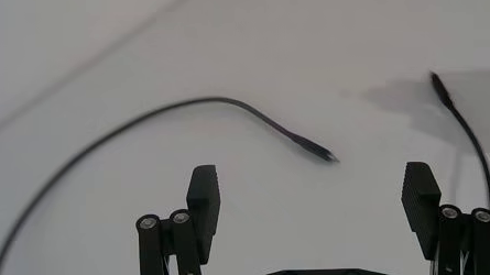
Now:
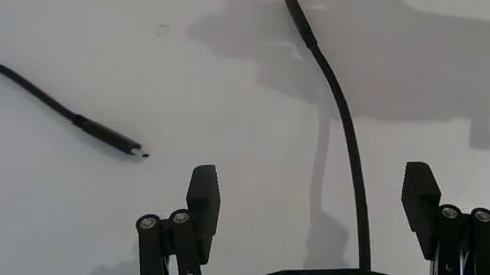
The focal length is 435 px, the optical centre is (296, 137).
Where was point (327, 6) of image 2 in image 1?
[460, 85]
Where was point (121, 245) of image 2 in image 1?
[319, 212]
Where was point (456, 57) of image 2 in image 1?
out of view
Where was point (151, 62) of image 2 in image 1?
[340, 110]
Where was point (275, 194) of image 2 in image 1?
hidden
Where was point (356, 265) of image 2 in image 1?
hidden
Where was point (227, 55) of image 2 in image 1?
[390, 110]
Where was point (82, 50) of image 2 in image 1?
[296, 101]
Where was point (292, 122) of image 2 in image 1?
[435, 152]
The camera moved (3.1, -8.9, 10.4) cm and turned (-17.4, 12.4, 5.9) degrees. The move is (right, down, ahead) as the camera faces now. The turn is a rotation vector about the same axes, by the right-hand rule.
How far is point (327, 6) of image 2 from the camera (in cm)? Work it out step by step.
Match in image 1: (460, 85)
Lens distortion: small
Without the rotation = (460, 85) rotated by (17.4, -12.4, -5.9) degrees = (355, -65)
Disparity in y = -65 - 6 = -71 px
Pixels from centre = -65 - 137 = -202 px
Depth = (focal length * move down - pixels from centre * move ahead) / disparity = (435 * (-8.9) - (-202) * 10.4) / (-71) = (-3871.5 - (-2100.8)) / (-71) = -1770.7 / (-71) = 24.9 cm
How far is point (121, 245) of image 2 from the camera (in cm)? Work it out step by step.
Match in image 1: (319, 212)
Lens distortion: small
Without the rotation = (319, 212) rotated by (17.4, -12.4, -5.9) degrees = (225, 81)
Disparity in y = 81 - 245 = -164 px
Pixels from centre = 81 - 137 = -56 px
Depth = (focal length * move down - pixels from centre * move ahead) / disparity = (435 * (-8.9) - (-56) * 10.4) / (-164) = (-3871.5 - (-582.4)) / (-164) = -3289.1 / (-164) = 20.1 cm
